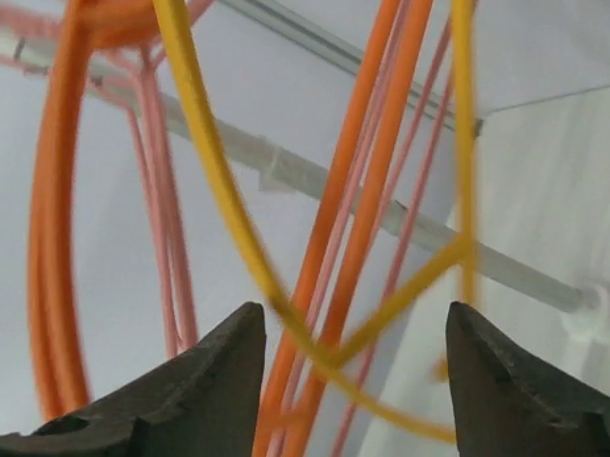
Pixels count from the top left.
What's the depth of the spot at x=469, y=402 in this frame?
Answer:
10.8 cm
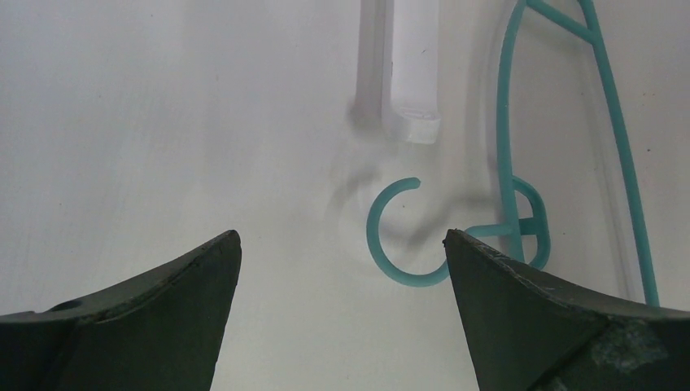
What's the depth of the spot at x=623, y=222 in this frame?
Answer:
24.1 cm
